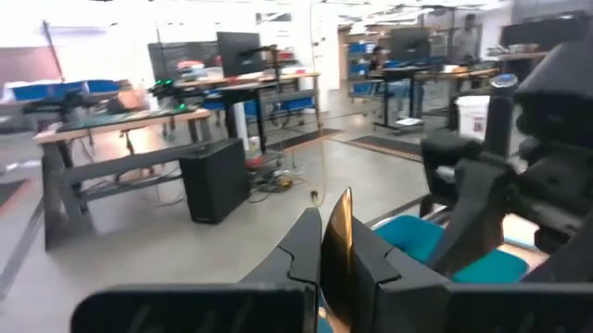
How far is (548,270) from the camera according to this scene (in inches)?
5.45

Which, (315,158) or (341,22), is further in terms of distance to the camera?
(341,22)

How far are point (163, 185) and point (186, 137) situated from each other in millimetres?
614

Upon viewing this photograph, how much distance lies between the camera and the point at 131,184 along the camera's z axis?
9.342ft

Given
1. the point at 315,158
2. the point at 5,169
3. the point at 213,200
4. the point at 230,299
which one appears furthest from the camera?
the point at 5,169

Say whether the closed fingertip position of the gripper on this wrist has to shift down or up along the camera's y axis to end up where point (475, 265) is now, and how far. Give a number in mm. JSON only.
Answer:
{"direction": "down", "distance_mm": 118}

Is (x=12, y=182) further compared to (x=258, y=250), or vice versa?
(x=12, y=182)

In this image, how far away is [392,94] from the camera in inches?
189.02

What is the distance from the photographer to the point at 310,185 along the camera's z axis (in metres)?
2.993

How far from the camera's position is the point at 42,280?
6.327 feet

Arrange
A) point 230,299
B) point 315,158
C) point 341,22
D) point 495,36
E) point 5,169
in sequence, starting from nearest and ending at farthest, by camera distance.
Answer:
point 230,299
point 315,158
point 5,169
point 495,36
point 341,22

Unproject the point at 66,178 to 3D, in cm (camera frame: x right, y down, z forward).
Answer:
(-182.0, 7.6, 232.0)

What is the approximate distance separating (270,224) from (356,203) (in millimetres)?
743

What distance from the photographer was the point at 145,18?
4047 millimetres

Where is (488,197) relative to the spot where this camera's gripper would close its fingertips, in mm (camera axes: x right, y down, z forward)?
(104, -2, 70)

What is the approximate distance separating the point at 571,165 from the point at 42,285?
257.5cm

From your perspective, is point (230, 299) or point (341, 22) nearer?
point (230, 299)

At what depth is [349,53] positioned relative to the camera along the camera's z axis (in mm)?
5667

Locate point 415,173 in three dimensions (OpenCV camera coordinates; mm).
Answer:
(1176, 42, 3026)

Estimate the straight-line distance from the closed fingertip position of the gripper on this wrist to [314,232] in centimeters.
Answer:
2.6

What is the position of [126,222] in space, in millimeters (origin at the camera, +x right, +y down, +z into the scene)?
(-1516, 468, 2616)

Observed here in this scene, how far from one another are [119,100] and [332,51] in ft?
13.073

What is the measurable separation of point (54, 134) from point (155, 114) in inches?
30.89

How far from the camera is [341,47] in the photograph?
5740 millimetres

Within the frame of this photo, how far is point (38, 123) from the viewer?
254.7 cm

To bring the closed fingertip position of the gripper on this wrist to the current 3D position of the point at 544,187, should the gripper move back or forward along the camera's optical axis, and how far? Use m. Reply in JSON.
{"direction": "forward", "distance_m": 0.061}

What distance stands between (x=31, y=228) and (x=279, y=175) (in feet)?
7.542
